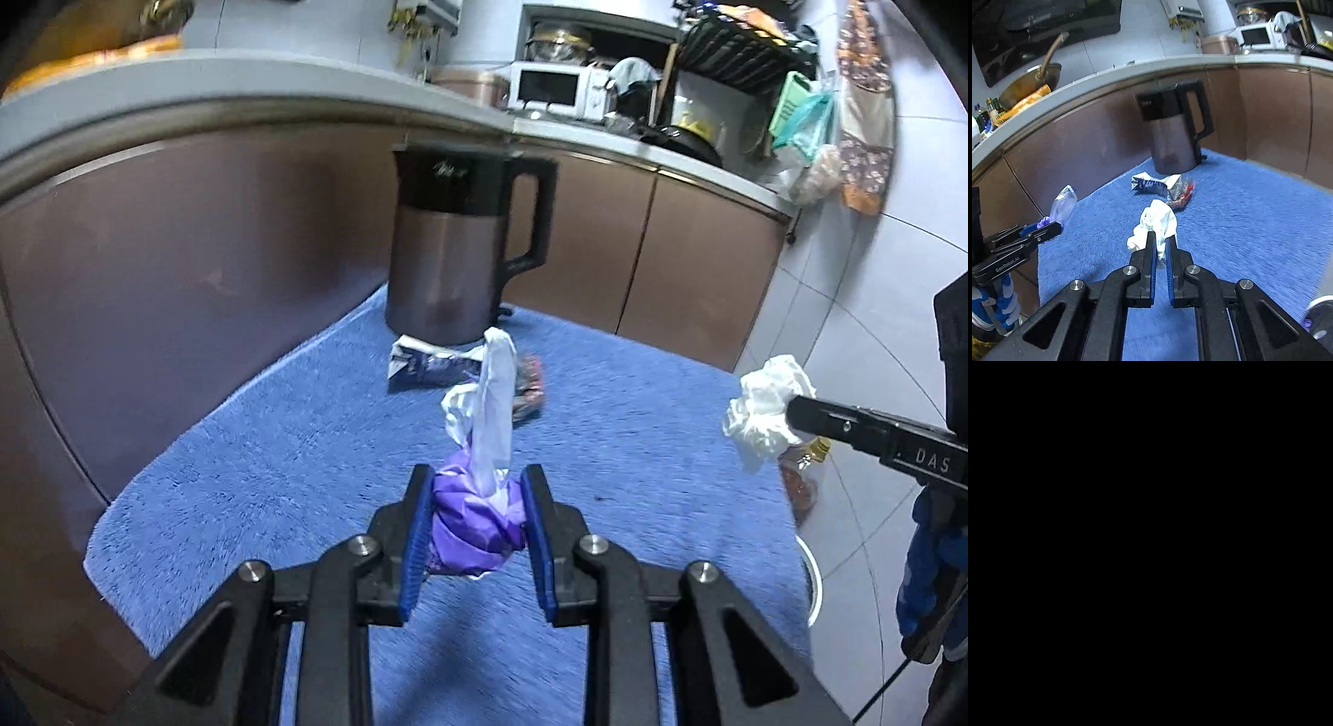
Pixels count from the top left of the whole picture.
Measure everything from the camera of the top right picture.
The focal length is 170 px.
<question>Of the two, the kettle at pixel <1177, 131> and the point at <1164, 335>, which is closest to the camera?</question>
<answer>point at <1164, 335></answer>
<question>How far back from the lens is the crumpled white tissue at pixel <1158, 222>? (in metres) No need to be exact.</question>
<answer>0.14</answer>
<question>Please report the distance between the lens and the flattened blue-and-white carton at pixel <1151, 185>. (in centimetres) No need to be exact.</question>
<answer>42</answer>
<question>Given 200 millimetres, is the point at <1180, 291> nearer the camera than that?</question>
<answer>yes</answer>
